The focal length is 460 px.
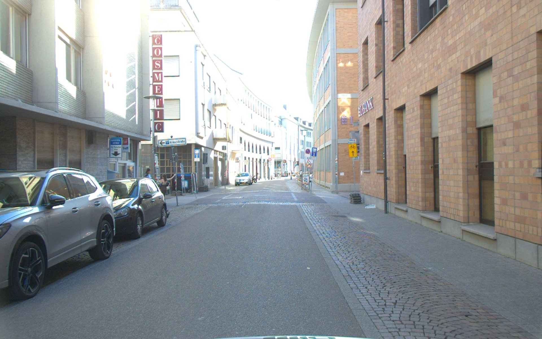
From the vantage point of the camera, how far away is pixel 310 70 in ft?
189

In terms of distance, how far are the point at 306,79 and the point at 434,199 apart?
171 feet

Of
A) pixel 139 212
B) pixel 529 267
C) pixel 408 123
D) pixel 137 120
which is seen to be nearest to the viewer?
pixel 529 267

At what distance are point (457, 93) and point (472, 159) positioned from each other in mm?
1496

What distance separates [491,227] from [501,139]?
191cm

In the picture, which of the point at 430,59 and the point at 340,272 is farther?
the point at 430,59

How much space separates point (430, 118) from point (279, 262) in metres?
7.46

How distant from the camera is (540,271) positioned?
271 inches

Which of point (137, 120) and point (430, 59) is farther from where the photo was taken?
point (137, 120)

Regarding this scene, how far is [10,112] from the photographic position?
1136cm

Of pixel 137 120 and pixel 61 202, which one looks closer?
pixel 61 202

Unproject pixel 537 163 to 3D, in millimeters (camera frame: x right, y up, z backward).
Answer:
(4137, 50, -7210)

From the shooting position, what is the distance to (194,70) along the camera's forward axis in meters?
34.3

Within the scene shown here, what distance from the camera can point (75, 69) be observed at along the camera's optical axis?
1574cm

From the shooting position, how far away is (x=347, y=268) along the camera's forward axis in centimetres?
732

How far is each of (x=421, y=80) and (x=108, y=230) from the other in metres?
9.19

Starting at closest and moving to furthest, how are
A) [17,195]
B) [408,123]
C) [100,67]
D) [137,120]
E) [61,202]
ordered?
[61,202] < [17,195] < [408,123] < [100,67] < [137,120]

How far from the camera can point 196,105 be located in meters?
34.5

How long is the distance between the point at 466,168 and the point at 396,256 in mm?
2956

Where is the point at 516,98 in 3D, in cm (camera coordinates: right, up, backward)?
(413, 111, -782)

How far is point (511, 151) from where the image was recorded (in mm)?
8008

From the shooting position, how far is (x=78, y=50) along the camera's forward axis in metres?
16.0

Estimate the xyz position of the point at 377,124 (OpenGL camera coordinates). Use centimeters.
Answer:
(424, 168, -1904)
